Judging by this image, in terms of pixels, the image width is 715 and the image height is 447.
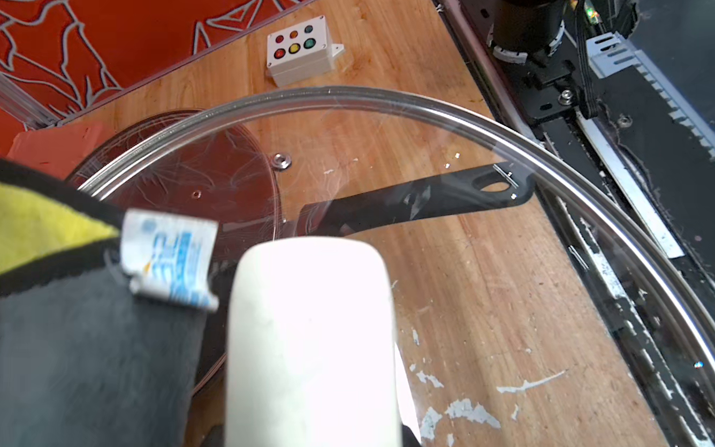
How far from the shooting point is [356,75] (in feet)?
1.536

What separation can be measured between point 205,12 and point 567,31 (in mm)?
527

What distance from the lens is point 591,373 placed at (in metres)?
0.286

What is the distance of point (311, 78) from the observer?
19.08 inches

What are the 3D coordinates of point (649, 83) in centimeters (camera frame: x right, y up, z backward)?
(26.8, 12.0, -37.8)

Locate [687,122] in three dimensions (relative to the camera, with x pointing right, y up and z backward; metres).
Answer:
(0.283, 0.081, -0.356)

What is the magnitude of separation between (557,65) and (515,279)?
0.220m

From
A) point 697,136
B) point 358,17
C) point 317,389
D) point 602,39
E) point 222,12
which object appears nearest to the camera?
point 317,389

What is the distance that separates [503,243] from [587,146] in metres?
0.123

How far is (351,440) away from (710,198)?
0.380 meters

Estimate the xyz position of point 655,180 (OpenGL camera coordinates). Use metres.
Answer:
(0.247, 0.032, -0.340)

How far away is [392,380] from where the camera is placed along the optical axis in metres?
0.081

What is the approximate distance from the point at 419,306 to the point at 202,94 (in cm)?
43.2

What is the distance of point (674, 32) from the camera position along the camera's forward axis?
1.300ft

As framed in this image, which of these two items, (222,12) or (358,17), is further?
(222,12)

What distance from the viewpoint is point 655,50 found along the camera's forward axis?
39.3 centimetres

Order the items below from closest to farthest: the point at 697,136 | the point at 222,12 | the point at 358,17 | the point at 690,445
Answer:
the point at 690,445 → the point at 697,136 → the point at 358,17 → the point at 222,12

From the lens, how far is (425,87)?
0.436m

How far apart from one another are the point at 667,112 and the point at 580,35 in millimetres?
100

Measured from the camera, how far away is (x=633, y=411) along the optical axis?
0.272m

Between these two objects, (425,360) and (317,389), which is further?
(425,360)

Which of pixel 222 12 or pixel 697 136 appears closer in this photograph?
pixel 697 136

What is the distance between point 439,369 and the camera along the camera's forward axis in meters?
0.305
